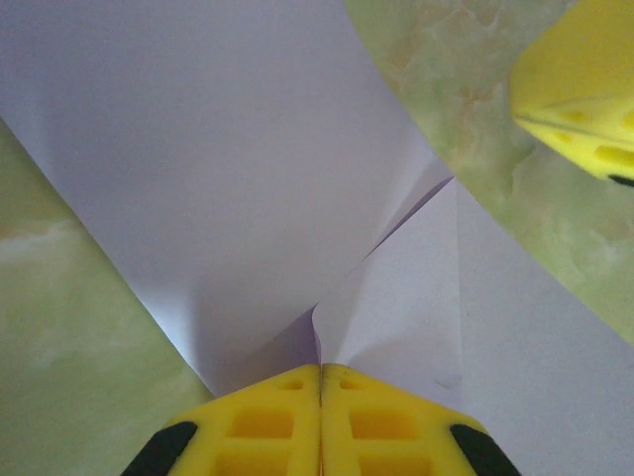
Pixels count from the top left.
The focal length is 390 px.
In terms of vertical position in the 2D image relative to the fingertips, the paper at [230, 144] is further up.
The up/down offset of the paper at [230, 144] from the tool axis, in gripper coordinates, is 4 centimeters up.
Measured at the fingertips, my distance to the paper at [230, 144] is 6 centimeters.
